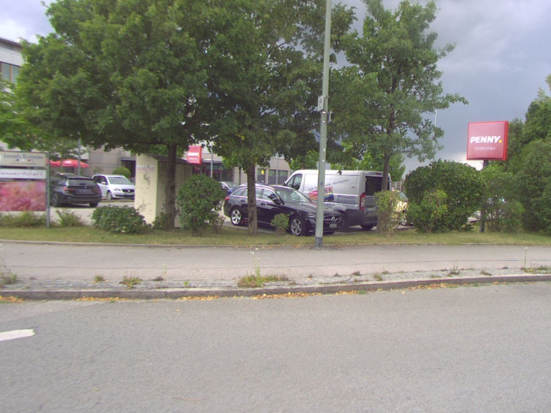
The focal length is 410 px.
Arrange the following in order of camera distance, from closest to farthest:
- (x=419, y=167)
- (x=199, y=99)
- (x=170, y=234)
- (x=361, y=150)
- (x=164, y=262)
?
(x=164, y=262) → (x=199, y=99) → (x=170, y=234) → (x=361, y=150) → (x=419, y=167)

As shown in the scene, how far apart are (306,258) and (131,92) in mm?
4512

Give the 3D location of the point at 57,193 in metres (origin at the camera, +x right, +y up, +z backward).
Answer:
(-9.62, 0.57, -19.13)

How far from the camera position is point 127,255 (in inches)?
289

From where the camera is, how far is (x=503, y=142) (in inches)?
633

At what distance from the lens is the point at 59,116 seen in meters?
9.24

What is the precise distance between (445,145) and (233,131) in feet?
21.6

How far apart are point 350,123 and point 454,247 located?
3.78 m

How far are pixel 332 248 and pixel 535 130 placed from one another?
1293cm

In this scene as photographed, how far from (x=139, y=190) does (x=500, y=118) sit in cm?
1405

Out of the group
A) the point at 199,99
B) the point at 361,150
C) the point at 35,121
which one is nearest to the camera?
the point at 199,99

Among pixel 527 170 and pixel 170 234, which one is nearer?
pixel 170 234

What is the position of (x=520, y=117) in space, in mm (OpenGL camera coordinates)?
(11005, 3839, -17615)

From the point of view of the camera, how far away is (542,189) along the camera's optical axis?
12.1 metres

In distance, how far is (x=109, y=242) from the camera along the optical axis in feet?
27.4

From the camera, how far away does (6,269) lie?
627 centimetres

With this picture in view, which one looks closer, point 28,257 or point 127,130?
point 28,257

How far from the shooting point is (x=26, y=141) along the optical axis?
68.4ft

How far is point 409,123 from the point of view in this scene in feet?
42.3

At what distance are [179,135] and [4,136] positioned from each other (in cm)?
1363

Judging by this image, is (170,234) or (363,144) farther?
(363,144)

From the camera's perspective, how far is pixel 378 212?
10697 millimetres

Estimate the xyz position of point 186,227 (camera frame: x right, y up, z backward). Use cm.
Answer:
(-204, -46, -977)
